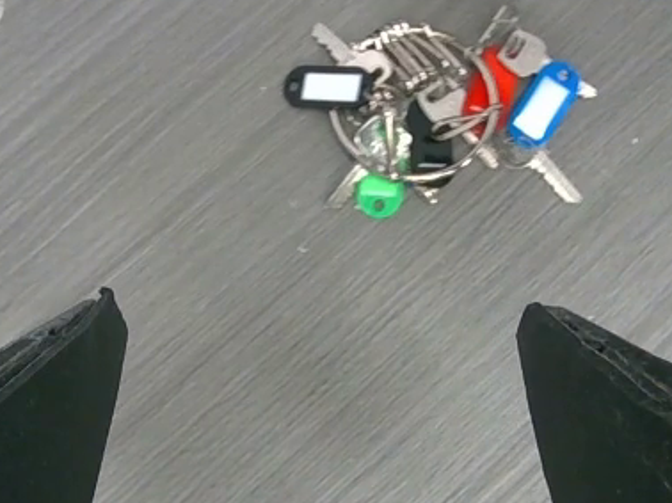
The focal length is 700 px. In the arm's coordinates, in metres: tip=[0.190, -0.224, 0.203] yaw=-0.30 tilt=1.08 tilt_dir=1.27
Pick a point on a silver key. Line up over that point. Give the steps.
Silver key: at (372, 61)
Going straight down, the gripper lands at: (331, 352)
Error right in the picture ≈ 0.021 m
Error up in the picture ≈ 0.141 m
Picture right, in the arm's axes = (cos(yaw), sin(yaw)) = (cos(-0.30), sin(-0.30)) = (0.955, -0.296)
Picture up, in the arm's axes = (-sin(yaw), cos(yaw)) = (0.296, 0.955)
Move = error right * picture right + error up * picture up = 0.021 * (0.955, -0.296) + 0.141 * (0.296, 0.955) = (0.062, 0.128) m
Target = tip + move = (0.190, -0.224) + (0.062, 0.128) = (0.252, -0.096) m
Length of the move = sqrt(0.062^2 + 0.128^2) = 0.142 m
Lined up before the move (within 0.02 m)? 0.142 >= 0.02, so no
